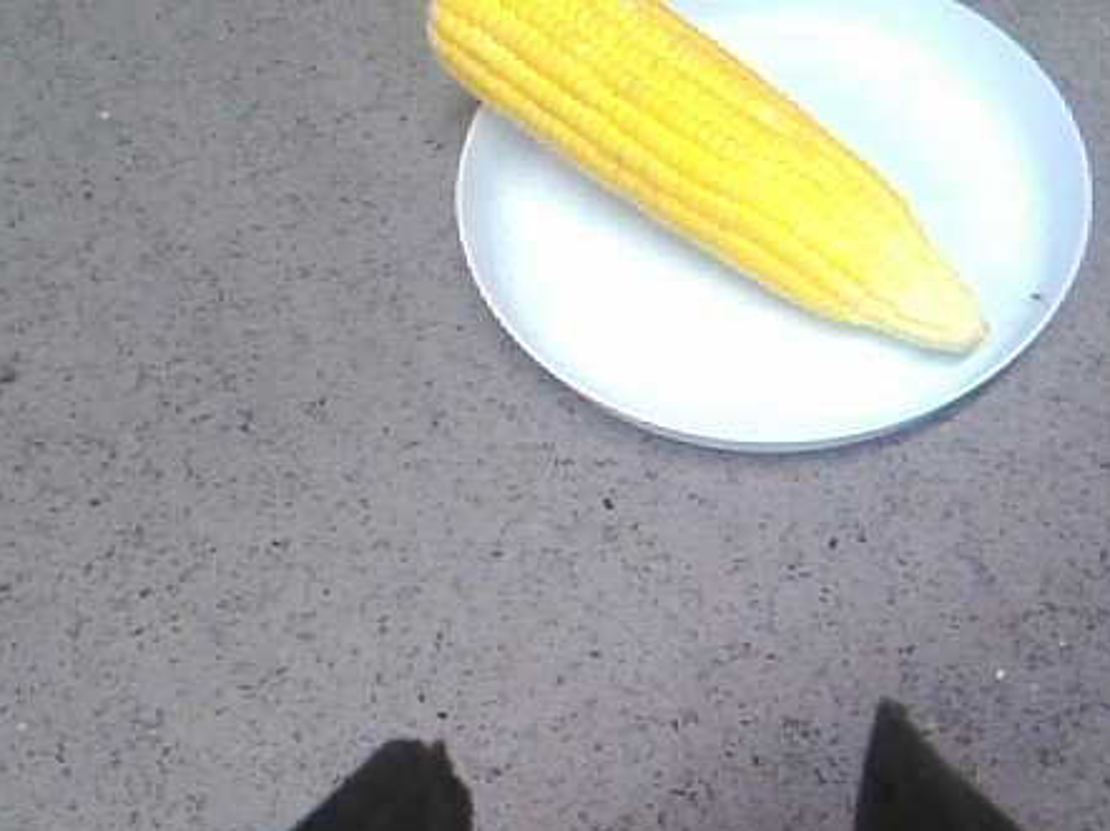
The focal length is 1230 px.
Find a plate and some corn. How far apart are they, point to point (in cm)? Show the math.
Plate: at (659, 355), depth ≈ 35.0 cm
Corn: at (694, 156), depth ≈ 33.0 cm
Difference across the image ≈ 5.1 cm
Depth difference = 35.0 − 33.0 = 2.0 cm
Distance = √(difference across the image² + depth difference²) = √(5.1² + 2.0²) = 5.5 cm
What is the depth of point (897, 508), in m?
0.331
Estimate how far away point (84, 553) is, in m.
0.335
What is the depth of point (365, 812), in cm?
10.2
